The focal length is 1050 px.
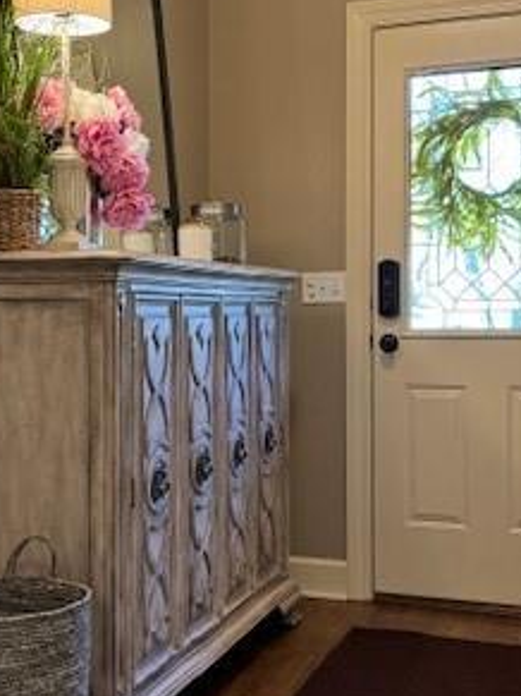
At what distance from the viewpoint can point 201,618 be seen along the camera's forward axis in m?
2.59

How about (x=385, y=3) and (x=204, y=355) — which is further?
(x=385, y=3)

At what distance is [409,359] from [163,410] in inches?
53.6

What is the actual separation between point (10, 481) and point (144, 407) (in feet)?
1.05

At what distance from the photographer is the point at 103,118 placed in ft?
7.80

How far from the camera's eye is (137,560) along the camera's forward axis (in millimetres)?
2216

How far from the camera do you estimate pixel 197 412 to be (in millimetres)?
2562

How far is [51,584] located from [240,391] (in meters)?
0.92

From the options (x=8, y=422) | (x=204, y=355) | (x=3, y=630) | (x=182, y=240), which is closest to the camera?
(x=3, y=630)

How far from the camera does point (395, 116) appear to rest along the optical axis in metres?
3.51

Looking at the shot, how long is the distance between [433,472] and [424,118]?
1.17 meters

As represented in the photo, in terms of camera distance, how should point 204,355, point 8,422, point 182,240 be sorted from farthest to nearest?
point 182,240 → point 204,355 → point 8,422

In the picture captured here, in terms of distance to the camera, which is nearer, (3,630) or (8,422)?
(3,630)

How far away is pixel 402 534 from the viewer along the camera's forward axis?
355 centimetres

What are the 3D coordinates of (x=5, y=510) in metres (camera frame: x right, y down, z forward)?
(-0.54, 0.34, 2.20)

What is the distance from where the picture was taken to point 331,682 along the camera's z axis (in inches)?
110

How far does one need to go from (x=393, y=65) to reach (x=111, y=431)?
1.92 meters

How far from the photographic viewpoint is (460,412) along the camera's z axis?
3.47 metres

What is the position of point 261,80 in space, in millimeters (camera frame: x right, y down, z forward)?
(3, -935, 3668)

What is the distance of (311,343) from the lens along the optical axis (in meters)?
3.62

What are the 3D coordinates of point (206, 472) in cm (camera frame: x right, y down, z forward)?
(-13, 31, 261)

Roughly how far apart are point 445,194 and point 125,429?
5.59 ft
